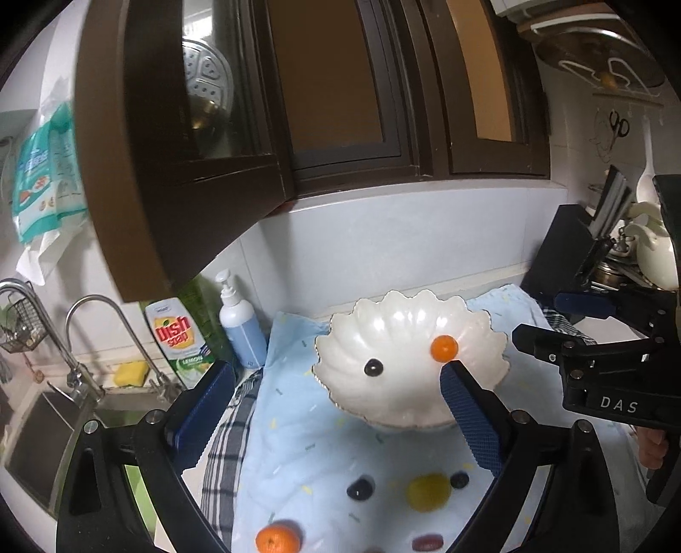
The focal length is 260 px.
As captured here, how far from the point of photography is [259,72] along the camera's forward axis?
0.852 ft

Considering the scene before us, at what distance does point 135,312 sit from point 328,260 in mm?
409

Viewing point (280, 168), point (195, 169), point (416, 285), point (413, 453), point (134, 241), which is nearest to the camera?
point (134, 241)

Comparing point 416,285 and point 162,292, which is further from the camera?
point 416,285

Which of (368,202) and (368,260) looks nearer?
(368,202)

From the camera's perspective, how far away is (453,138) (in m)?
0.422

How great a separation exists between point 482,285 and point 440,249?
5.46 inches

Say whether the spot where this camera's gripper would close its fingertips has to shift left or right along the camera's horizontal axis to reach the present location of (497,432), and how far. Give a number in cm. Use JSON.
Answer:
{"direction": "right", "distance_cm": 4.9}

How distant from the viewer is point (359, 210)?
406mm

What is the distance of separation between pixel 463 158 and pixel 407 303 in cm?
32.5

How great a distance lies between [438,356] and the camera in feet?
1.224

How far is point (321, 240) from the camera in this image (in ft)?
1.378

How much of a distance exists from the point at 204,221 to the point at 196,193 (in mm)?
22

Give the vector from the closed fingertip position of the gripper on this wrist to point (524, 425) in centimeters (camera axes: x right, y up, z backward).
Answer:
(5.9, -0.8, 7.2)

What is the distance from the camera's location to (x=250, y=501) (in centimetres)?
22.3

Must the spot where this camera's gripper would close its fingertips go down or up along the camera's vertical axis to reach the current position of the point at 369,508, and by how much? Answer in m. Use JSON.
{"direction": "down", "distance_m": 0.205}

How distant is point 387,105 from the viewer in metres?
0.450

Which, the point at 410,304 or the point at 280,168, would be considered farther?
the point at 410,304

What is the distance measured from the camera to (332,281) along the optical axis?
45.8 centimetres

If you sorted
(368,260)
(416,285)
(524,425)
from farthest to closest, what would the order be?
(416,285) → (368,260) → (524,425)

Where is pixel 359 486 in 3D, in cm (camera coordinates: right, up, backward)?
(2.4, -21.3, -22.4)

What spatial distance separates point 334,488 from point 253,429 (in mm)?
144

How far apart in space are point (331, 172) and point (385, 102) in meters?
0.202

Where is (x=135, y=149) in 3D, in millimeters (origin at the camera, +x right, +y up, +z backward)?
(-106, 74, -91)

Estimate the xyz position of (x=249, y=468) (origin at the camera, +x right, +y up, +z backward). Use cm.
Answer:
(-11.4, -23.0, -26.6)

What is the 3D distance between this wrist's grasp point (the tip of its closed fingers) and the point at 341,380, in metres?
0.254

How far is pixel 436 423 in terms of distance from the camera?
0.231 meters
